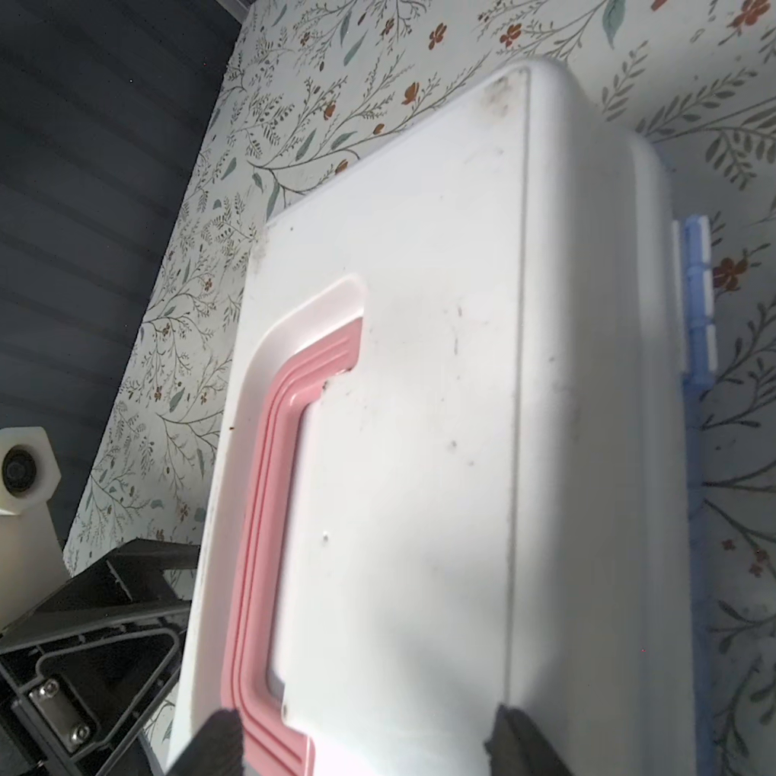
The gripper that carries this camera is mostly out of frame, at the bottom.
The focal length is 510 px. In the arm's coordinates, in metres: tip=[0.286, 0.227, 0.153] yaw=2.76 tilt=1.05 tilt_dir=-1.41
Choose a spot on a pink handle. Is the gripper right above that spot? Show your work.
Pink handle: at (276, 747)
Going straight down, the gripper lands at: (432, 726)
Offset right in the image ≈ -0.059 m
Offset up in the image ≈ -0.009 m
Image right, in the arm's axes = (cos(yaw), sin(yaw)) = (cos(2.76), sin(2.76)) = (-0.928, 0.372)
Image up, in the arm's axes = (-sin(yaw), cos(yaw)) = (-0.372, -0.928)
Move = offset right · image right + offset up · image up = -0.059 · (-0.928, 0.372) + (-0.009) · (-0.372, -0.928) = (0.058, -0.014) m
Goal = tip + move = (0.286, 0.227) + (0.058, -0.014) = (0.344, 0.213) m
Distance to move = √(0.058² + (-0.014)²) = 0.060 m
Lined up (within 0.02 m)? 0.060 ≥ 0.02, so no
